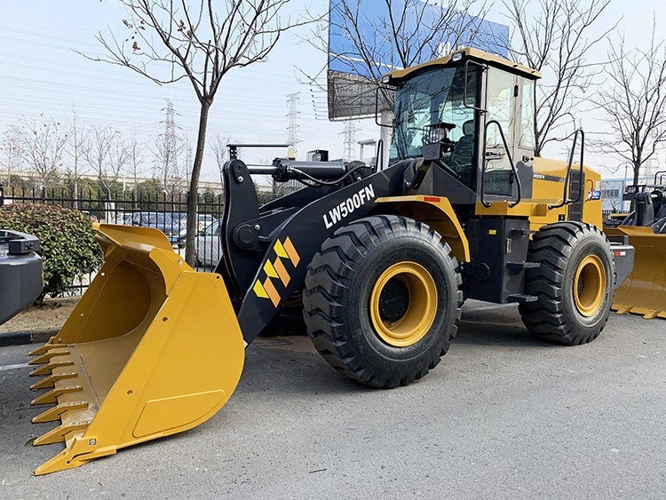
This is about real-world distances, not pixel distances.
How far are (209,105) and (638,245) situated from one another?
6.62 metres

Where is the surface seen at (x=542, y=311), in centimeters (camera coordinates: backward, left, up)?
(-544, -221, -65)

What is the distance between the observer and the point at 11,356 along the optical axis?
502 centimetres

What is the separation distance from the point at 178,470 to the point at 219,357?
71cm

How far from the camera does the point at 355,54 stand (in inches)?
414

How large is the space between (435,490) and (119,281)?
10.2 feet

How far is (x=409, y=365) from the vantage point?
165 inches

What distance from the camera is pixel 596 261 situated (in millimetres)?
5895

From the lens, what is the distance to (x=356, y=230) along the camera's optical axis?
4.05 metres

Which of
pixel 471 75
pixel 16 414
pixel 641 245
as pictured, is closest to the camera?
pixel 16 414

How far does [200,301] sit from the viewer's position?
3.27m

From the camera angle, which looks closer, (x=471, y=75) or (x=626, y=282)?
(x=471, y=75)

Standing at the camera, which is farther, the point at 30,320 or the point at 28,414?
the point at 30,320

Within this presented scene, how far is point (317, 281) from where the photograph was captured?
12.8 feet

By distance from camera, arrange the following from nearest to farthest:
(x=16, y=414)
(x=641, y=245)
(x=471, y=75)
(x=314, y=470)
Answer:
(x=314, y=470) → (x=16, y=414) → (x=471, y=75) → (x=641, y=245)

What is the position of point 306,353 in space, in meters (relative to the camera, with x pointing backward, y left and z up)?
(-5.25, 0.27, -1.05)

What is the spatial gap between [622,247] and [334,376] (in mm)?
4467

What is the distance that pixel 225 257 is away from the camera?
4.39 metres

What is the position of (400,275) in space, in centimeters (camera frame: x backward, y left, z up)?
(-433, -57, -22)

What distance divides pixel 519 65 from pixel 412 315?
314cm

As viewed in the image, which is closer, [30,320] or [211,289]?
[211,289]

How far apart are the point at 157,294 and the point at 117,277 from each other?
53 centimetres

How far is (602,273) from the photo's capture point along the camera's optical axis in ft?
19.5
